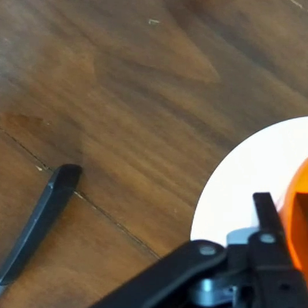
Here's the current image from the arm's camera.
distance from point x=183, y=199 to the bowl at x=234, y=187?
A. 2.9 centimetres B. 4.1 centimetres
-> B.
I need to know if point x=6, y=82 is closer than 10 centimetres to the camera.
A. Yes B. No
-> B.
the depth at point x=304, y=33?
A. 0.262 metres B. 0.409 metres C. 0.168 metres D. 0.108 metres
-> A.
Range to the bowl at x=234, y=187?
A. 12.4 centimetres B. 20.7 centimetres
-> B.
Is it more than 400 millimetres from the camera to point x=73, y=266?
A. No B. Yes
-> A.
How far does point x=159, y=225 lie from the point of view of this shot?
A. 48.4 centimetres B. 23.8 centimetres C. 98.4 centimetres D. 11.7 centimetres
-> B.
